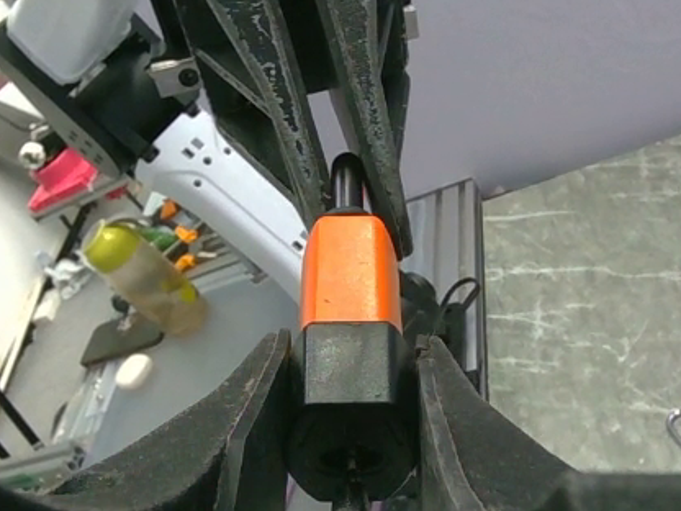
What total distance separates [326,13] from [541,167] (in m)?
0.697

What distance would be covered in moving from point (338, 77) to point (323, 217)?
34 millimetres

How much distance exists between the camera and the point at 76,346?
2730 millimetres

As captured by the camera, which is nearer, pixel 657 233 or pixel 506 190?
pixel 657 233

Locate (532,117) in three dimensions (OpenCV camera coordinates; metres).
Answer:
(0.211, -0.151, 0.765)

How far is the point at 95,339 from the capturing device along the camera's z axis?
1028 mm

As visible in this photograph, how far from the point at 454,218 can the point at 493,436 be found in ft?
2.392

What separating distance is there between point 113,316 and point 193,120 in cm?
62.0

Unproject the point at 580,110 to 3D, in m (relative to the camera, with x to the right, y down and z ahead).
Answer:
(0.259, -0.156, 0.750)

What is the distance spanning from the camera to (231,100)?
0.195m

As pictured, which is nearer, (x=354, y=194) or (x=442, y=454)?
(x=442, y=454)

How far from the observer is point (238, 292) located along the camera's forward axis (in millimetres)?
945

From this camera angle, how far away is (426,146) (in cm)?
81.0

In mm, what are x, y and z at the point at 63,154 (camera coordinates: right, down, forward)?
(-552, -201, 1454)

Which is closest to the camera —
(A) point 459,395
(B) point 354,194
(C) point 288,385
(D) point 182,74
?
(A) point 459,395

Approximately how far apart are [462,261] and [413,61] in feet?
0.708

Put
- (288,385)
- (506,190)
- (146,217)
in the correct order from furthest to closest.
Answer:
(146,217) > (506,190) > (288,385)

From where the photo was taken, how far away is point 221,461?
3.22 inches

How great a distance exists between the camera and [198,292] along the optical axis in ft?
3.269

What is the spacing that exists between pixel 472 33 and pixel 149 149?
36.4 cm

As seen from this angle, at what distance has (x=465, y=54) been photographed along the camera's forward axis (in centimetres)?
72.5

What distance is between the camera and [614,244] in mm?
661

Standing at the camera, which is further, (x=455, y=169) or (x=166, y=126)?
(x=455, y=169)
